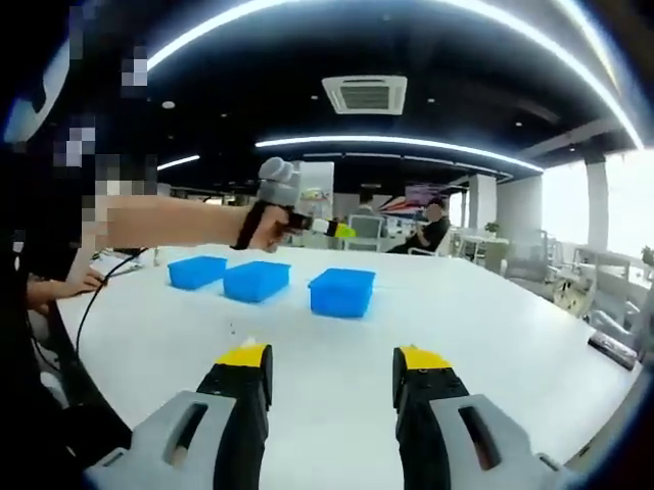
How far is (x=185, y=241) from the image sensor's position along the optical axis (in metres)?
0.255

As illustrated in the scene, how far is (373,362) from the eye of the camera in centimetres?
25.6

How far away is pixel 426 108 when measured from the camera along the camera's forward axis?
235.7cm

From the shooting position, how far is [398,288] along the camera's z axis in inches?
22.91

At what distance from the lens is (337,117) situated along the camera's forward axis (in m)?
2.942

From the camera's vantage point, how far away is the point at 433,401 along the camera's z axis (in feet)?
0.172

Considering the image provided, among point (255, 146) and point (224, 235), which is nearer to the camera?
point (224, 235)

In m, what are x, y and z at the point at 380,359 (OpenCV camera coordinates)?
(0.067, 0.157, 0.263)

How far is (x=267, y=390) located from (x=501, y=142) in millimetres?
4486

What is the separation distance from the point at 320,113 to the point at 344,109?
0.487m

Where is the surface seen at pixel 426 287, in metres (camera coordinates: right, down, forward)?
(0.278, 0.121, 0.585)

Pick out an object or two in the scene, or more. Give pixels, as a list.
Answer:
- cable [95, 294]

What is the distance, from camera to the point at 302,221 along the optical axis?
0.337 meters

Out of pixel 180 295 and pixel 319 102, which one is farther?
pixel 319 102

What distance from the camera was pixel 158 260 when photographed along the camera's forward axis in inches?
26.05

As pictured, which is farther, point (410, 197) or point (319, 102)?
point (410, 197)

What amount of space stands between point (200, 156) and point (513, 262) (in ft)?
18.420

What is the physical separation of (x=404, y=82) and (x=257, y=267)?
2.358 metres
